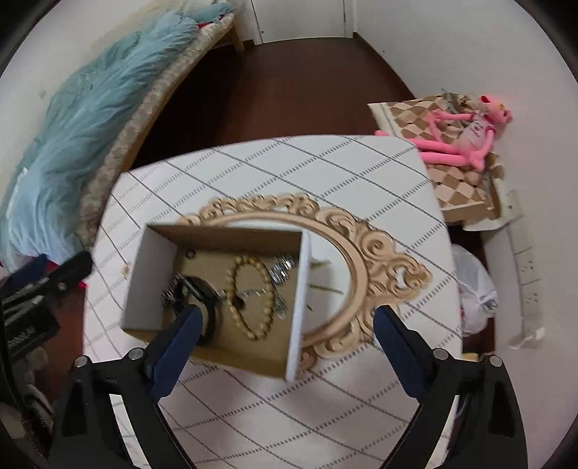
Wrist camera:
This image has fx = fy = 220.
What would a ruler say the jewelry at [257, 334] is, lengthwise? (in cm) 8.6
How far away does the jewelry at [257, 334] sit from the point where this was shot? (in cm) 21.7
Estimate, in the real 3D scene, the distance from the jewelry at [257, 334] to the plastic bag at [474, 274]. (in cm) 60.1
